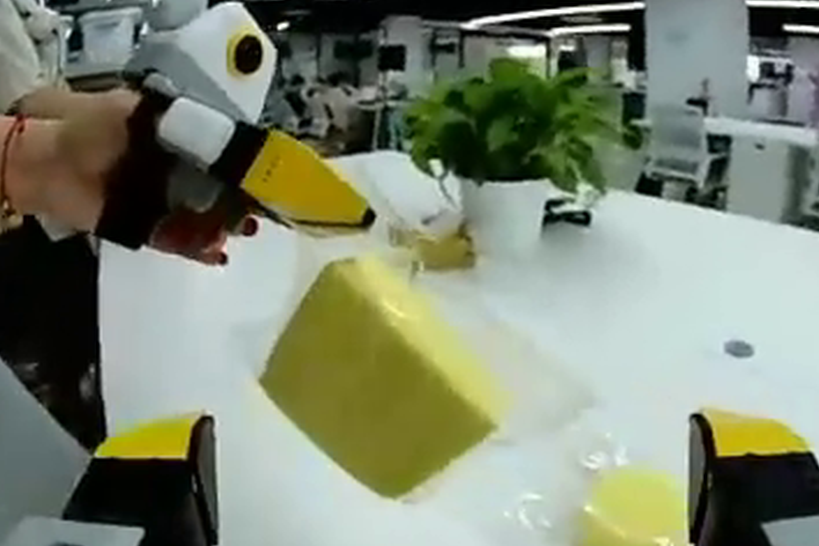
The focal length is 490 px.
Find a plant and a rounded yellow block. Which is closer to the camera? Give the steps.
Plant: at (512, 123), depth ≈ 73.6 cm
Rounded yellow block: at (630, 521), depth ≈ 24.4 cm
Comparison: 24.4 < 73.6
Closer to the camera: rounded yellow block
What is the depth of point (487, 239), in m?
0.800
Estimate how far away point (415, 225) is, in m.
0.771
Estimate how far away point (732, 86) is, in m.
4.832
